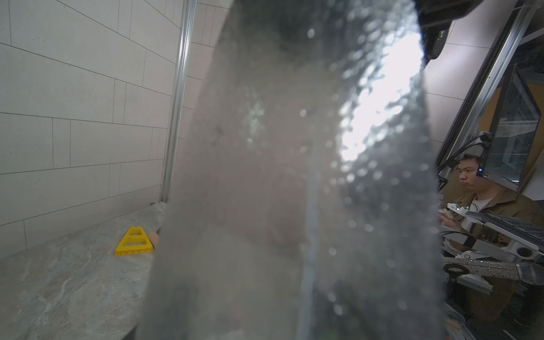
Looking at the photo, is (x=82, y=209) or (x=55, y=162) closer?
(x=55, y=162)

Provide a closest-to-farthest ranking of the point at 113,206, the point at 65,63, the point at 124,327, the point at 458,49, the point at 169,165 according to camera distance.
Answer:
1. the point at 124,327
2. the point at 65,63
3. the point at 458,49
4. the point at 113,206
5. the point at 169,165

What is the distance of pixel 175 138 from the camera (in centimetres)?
86.2

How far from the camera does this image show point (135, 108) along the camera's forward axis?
26.58 inches

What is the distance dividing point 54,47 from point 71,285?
52.6 centimetres

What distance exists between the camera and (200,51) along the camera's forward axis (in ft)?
2.523

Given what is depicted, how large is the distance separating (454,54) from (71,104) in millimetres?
1102

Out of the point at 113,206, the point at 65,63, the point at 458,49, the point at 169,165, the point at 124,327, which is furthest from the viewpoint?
the point at 169,165

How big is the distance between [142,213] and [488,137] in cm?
109.9

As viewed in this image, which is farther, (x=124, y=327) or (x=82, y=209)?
(x=82, y=209)

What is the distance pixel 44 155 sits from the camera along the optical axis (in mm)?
493

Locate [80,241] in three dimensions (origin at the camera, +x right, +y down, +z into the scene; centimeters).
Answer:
(-54.5, 17.4, 56.3)

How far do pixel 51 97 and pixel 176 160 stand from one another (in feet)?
1.472

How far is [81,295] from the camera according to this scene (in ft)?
1.386

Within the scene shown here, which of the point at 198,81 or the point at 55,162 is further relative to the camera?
the point at 198,81

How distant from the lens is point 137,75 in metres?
0.645

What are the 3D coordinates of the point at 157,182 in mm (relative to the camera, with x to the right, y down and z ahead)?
(-486, 17, 869)

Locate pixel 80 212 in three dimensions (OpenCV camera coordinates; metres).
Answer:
(-0.587, 0.101, 0.609)

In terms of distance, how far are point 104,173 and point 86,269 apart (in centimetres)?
29.5

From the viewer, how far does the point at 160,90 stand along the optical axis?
74.3 centimetres

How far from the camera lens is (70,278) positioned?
0.448m

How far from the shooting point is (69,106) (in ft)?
1.673

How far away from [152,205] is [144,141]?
0.896ft
